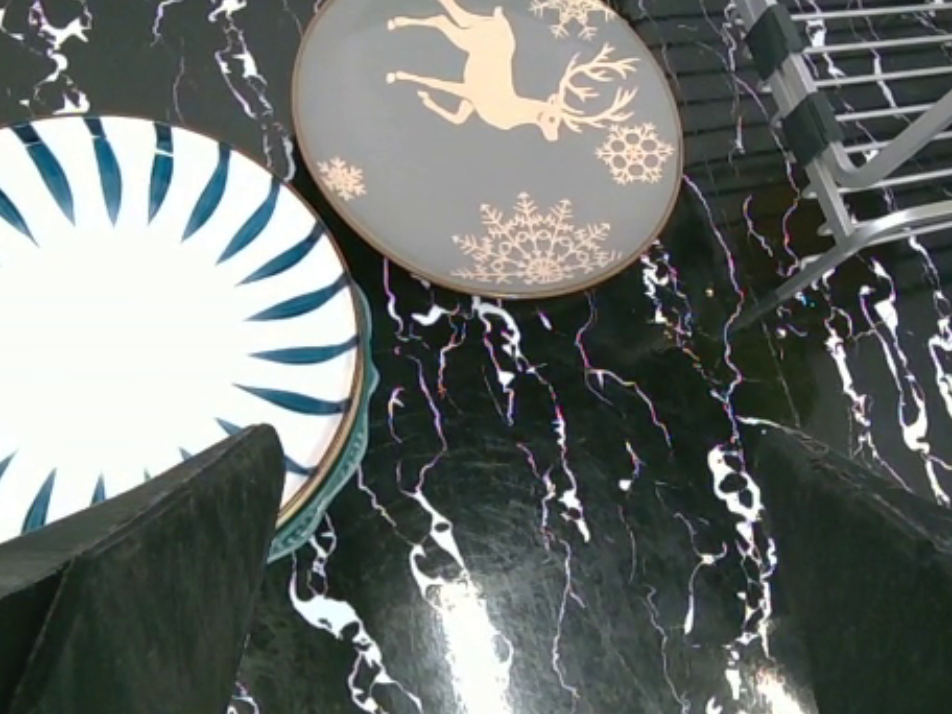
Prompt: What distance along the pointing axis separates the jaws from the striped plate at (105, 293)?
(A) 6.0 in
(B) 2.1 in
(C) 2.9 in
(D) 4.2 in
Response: A

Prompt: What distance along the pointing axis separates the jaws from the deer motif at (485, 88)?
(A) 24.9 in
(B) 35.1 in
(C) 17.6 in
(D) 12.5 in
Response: D

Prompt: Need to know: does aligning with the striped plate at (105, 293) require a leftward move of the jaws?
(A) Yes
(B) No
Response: A

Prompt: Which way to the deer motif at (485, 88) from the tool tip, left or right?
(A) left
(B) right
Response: A

